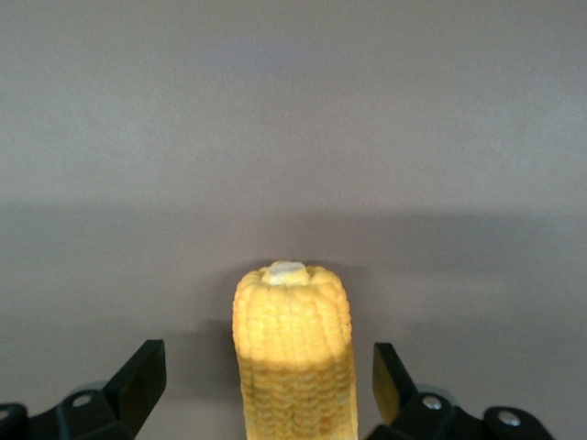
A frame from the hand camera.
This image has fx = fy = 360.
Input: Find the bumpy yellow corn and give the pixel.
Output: (293,357)
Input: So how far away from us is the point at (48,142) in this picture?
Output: 0.171 m
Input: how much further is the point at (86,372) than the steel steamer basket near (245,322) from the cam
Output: There isn't a steel steamer basket in this view.
